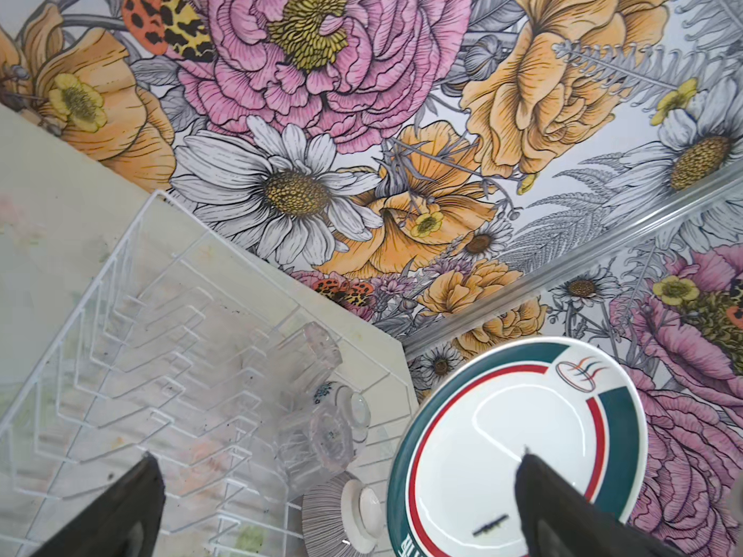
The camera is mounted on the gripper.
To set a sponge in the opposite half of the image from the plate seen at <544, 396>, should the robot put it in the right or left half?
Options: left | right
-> left
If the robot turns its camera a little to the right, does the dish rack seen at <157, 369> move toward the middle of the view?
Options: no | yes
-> no
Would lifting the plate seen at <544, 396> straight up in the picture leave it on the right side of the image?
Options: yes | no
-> yes
